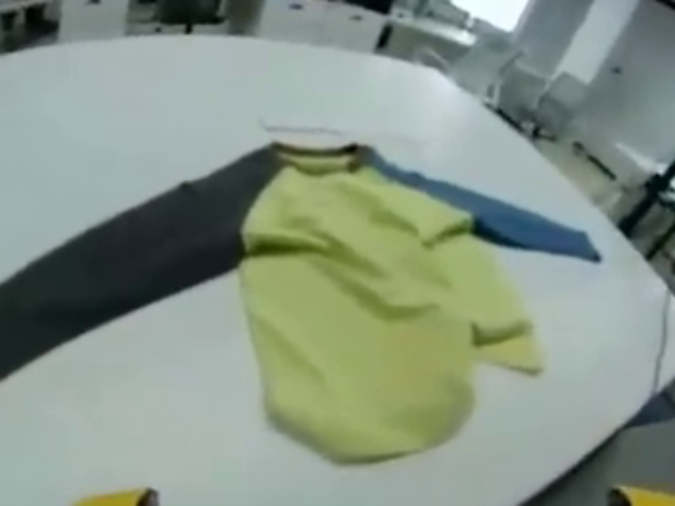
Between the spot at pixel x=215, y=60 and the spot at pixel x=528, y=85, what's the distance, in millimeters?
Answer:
approx. 3310 mm
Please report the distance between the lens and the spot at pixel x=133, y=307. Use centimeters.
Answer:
approx. 30.3 cm
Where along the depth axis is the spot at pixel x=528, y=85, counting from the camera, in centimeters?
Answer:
approx. 321.8 cm
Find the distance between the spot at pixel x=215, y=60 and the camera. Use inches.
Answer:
approx. 31.8 in
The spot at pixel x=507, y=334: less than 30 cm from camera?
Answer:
no
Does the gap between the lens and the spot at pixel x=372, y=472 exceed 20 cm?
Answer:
yes
